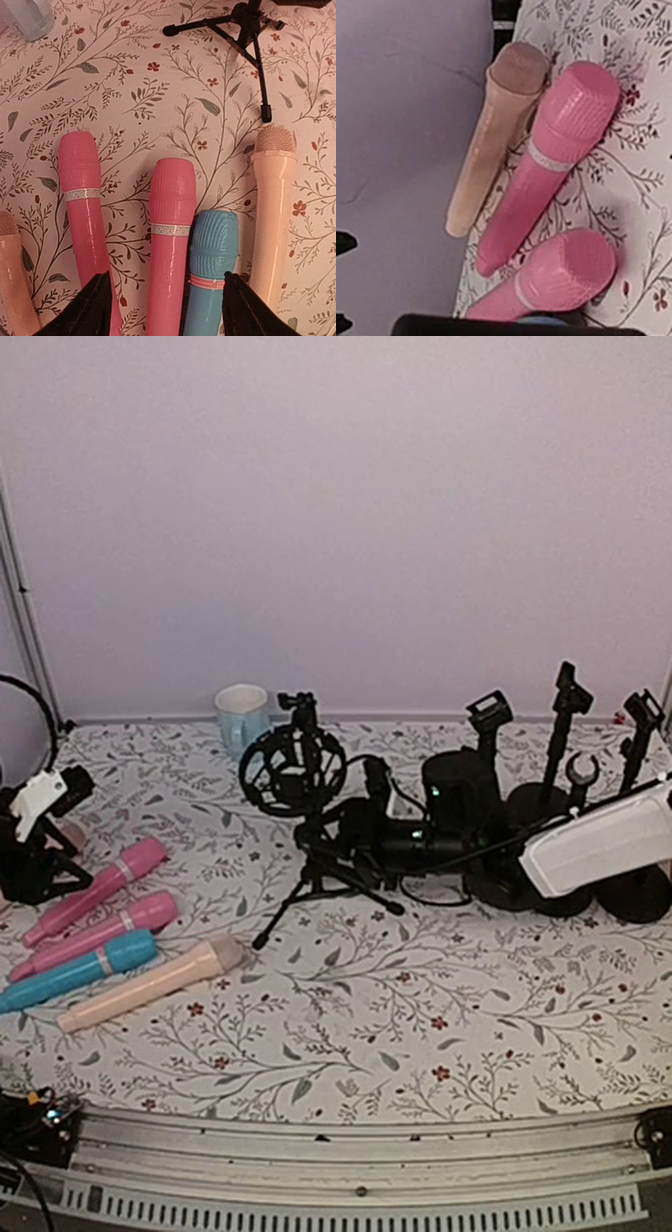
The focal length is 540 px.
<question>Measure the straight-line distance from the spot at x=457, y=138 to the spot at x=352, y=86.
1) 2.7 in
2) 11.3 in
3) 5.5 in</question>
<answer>3) 5.5 in</answer>
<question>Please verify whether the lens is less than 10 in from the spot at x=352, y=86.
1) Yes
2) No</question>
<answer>2) No</answer>
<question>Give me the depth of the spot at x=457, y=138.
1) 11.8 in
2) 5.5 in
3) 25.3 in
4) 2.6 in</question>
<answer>3) 25.3 in</answer>
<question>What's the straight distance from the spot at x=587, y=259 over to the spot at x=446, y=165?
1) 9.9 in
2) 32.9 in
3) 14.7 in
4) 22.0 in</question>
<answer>3) 14.7 in</answer>
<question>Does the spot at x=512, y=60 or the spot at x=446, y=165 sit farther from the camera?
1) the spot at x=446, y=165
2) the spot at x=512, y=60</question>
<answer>1) the spot at x=446, y=165</answer>
